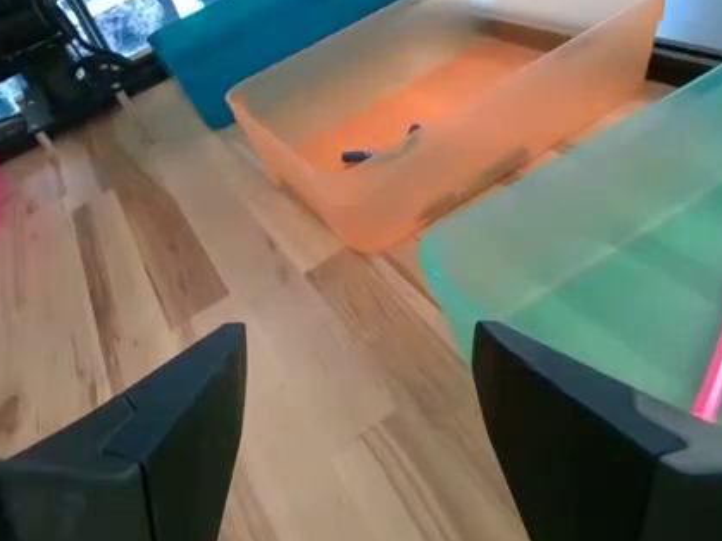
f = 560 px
Prompt: Does reaching the orange bin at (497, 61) mean moving the hand left or right?
Response: right

Prompt: What is the forward (approach-axis) distance from the jaw tips to the orange bin? Give it in millimetres. Just the number.
Response: 405

Prompt: The orange bin relative to the end effector axis, up/down, as seen from the wrist camera? Give it in millimetres. Just the number. Positive means up.
Response: 38

